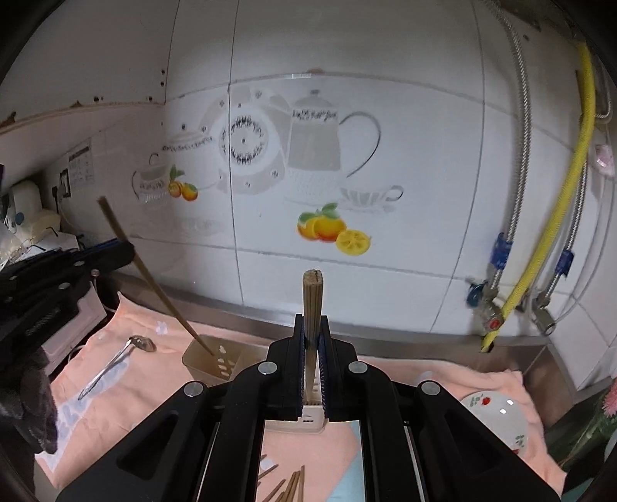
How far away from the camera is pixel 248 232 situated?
1.112 feet

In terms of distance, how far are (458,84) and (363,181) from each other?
7.31 inches

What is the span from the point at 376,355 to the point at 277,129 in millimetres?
370

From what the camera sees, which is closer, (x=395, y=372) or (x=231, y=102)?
(x=231, y=102)

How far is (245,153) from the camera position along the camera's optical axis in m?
0.28

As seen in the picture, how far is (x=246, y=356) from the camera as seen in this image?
1.000 ft

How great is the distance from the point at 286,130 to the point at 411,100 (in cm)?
15.6

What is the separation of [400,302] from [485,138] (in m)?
0.27

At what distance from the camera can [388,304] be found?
0.34 meters

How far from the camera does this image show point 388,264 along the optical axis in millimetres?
314

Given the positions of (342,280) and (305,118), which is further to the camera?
(342,280)

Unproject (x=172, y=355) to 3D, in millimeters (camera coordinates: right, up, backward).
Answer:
(-280, -192, -408)

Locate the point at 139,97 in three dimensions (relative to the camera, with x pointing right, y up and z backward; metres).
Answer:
(-0.236, 0.233, -0.208)

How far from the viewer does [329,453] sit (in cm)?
27.2

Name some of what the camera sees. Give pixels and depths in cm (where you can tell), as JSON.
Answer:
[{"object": "yellow hose", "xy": [568, 192]}, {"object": "metal slotted spoon", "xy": [144, 344], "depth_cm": 40.0}, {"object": "small white dish", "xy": [498, 417]}, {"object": "peach towel", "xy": [424, 377]}]

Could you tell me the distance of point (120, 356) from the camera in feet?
1.20

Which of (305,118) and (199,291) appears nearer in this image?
(305,118)

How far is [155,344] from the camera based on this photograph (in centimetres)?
41.7
